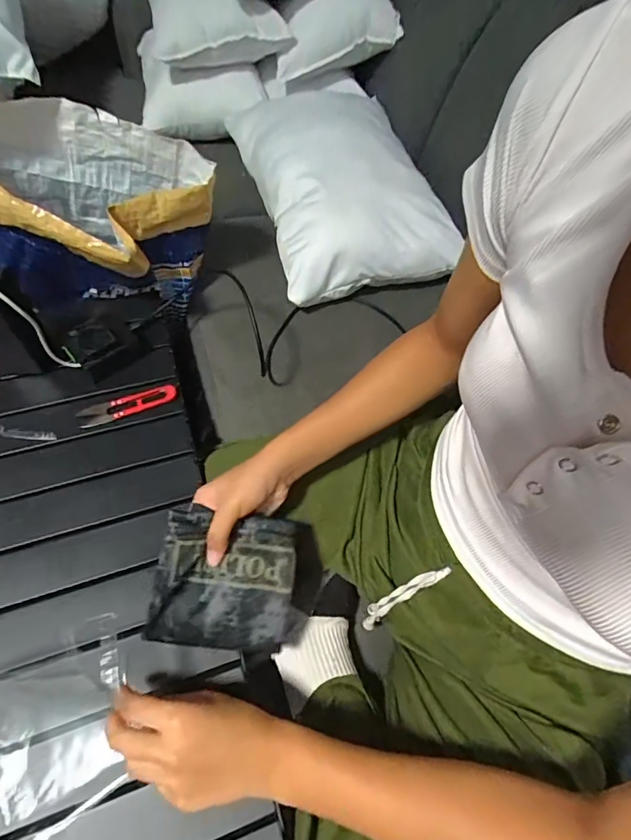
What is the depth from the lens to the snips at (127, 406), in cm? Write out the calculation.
Edge pixels: (80, 421), (177, 390)
True size across the view ≈ 12.8 cm
Apparent size = √((177 - 80)² + (421 - 390)²) = 102 px
Focal length ≈ 450 px
Distance from the camera = focal length · true size / apparent size = 450 · 12.8 / 102 = 56.5 cm
